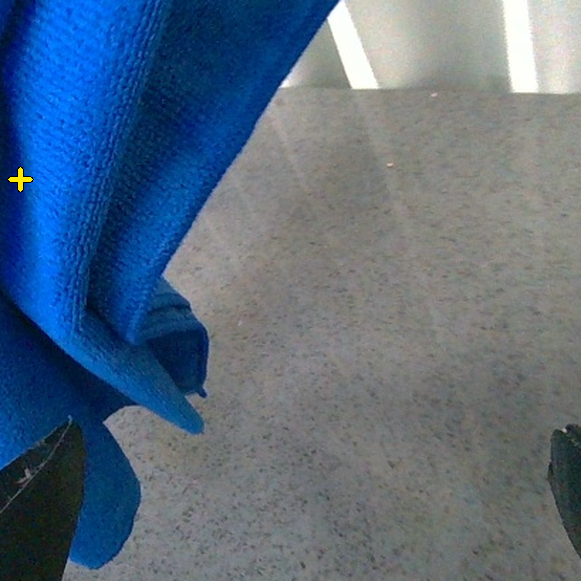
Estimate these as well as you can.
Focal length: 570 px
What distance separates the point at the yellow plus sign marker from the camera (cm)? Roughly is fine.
12cm
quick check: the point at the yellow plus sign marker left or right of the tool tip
left
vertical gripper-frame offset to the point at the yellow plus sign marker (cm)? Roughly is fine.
up 3cm
